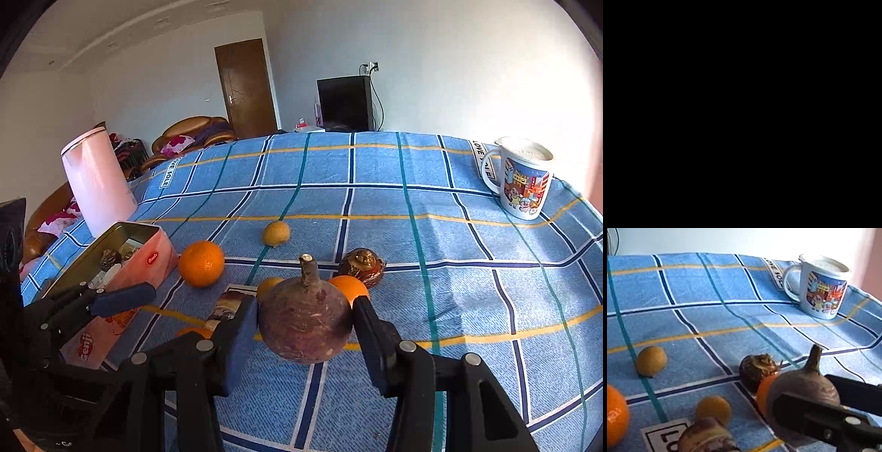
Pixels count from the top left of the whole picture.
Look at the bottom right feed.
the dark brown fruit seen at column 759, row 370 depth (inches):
9
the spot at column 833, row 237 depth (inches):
41
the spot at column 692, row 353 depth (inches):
10
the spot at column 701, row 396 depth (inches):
8
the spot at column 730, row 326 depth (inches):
13
